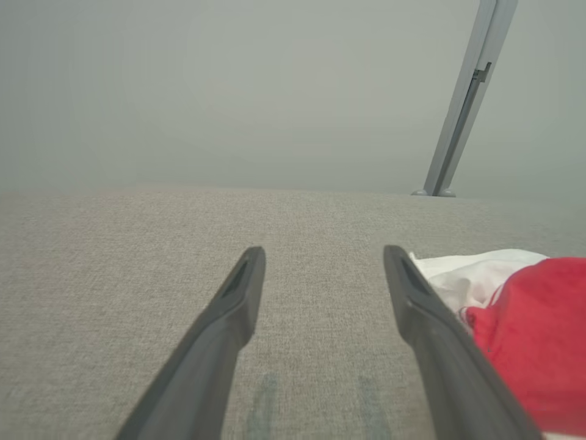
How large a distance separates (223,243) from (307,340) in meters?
0.112

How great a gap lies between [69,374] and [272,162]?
20.35 inches

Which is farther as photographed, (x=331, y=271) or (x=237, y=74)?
(x=237, y=74)

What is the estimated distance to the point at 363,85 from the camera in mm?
544

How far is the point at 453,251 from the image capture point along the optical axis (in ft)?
0.787

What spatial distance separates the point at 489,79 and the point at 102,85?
702 mm

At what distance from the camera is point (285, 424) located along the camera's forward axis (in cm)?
12.9

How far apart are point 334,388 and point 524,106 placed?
0.688 metres

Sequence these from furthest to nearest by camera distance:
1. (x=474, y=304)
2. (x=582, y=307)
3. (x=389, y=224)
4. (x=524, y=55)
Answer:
(x=524, y=55) → (x=389, y=224) → (x=474, y=304) → (x=582, y=307)

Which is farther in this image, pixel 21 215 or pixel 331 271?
pixel 21 215

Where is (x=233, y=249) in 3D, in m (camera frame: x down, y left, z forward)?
(0.023, 0.045, 0.237)

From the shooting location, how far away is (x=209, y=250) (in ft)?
0.770

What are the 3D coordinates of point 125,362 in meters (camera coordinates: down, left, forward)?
(0.072, 0.084, 0.156)

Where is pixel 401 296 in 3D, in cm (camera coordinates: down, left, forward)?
(2.2, -3.1, 8.0)

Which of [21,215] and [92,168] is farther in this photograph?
[92,168]

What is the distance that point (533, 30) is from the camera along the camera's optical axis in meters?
0.487

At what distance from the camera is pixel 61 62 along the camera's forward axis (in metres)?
0.536

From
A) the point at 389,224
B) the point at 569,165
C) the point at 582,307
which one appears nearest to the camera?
the point at 582,307

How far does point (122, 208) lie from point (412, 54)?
0.512 m

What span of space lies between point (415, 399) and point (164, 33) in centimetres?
60.3

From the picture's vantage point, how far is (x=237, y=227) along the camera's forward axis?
0.267 metres

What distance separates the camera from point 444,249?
24.3cm

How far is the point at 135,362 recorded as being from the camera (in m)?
0.155
